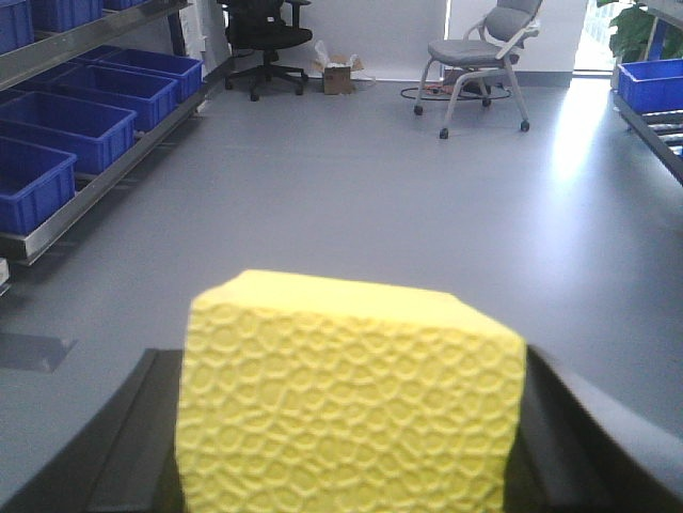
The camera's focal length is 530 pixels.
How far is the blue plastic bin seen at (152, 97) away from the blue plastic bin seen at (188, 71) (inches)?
20.2 inches

